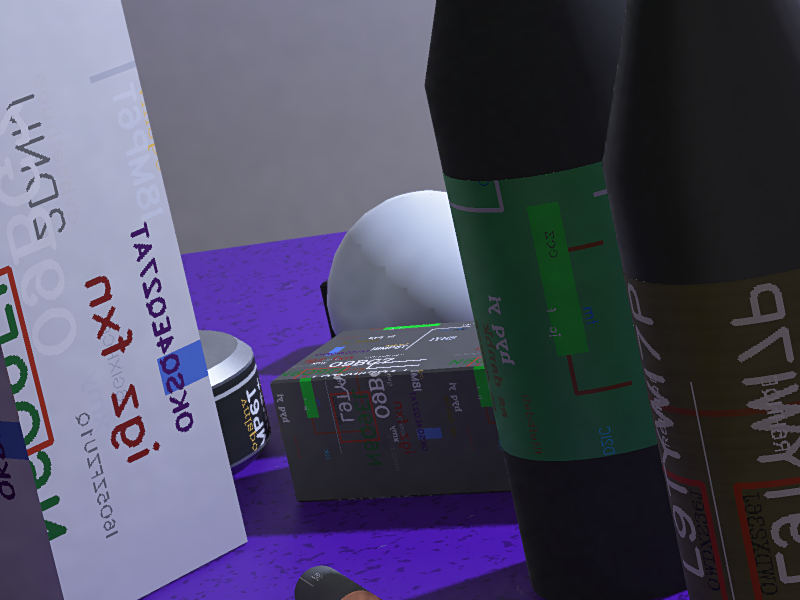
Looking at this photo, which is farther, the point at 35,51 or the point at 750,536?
the point at 35,51

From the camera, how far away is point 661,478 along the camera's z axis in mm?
857

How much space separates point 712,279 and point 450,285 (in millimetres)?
354

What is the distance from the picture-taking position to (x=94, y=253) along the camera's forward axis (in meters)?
0.936

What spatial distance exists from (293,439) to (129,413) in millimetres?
72

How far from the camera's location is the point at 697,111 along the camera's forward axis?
2.280 ft

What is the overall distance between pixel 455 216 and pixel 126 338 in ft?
0.420

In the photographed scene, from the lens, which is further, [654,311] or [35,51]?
[35,51]

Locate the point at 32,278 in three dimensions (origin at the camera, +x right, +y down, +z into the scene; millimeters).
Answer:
(-101, -6, 920)

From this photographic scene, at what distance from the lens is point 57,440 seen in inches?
36.52

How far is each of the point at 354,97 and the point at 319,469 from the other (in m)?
0.562

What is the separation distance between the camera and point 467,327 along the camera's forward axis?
1.011 metres

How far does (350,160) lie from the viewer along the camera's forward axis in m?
1.555

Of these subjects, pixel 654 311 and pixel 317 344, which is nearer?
pixel 654 311

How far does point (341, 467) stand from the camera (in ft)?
3.274

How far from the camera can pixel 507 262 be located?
33.36 inches

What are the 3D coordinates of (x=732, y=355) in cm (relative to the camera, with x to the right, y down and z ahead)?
(7.0, 1.2, 70.4)

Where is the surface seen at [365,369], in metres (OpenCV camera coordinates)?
(-0.010, 0.020, 0.989)

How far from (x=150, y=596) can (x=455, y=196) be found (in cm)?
17.0

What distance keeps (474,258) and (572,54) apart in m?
0.061

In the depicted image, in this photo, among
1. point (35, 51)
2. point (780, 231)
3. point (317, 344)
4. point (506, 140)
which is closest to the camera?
point (780, 231)

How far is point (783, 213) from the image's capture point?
694 mm

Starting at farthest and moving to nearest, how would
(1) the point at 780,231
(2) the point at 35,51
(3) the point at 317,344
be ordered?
1. (3) the point at 317,344
2. (2) the point at 35,51
3. (1) the point at 780,231
